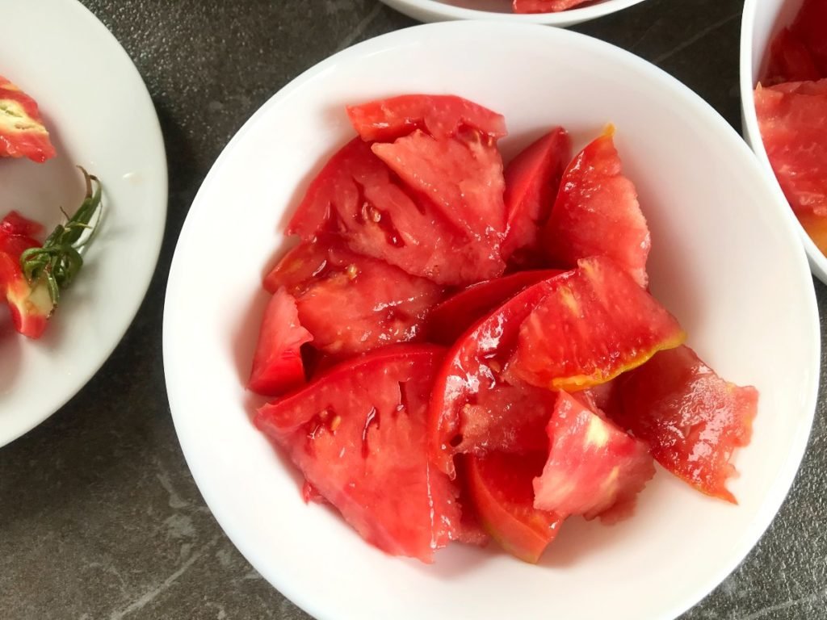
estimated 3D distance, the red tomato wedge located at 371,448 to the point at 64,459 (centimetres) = 11.6
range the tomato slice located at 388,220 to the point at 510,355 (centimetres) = 4.8
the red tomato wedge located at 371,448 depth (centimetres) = 27.7
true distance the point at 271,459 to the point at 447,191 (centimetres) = 8.4
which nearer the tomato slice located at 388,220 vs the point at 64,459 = tomato slice located at 388,220
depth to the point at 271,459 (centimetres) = 28.4
